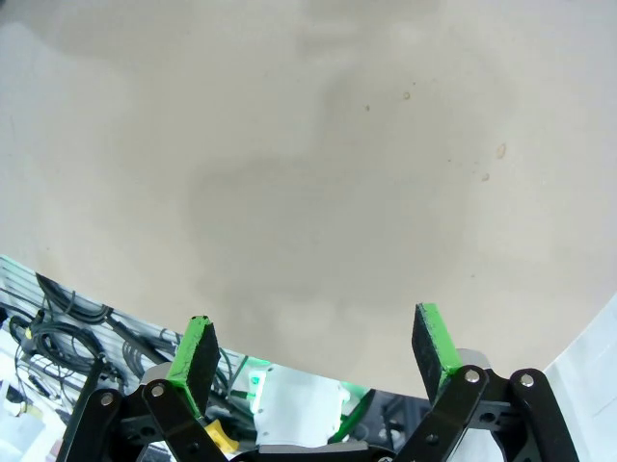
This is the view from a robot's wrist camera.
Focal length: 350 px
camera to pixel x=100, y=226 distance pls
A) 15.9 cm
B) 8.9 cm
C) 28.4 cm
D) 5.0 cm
C
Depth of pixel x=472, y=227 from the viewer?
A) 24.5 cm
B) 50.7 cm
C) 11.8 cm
A
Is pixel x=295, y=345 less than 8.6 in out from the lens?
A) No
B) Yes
A
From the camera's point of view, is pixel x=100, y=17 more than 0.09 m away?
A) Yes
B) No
A
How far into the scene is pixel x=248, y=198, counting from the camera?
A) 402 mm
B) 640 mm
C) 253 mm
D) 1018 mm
C
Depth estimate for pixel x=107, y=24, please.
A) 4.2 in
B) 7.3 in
B
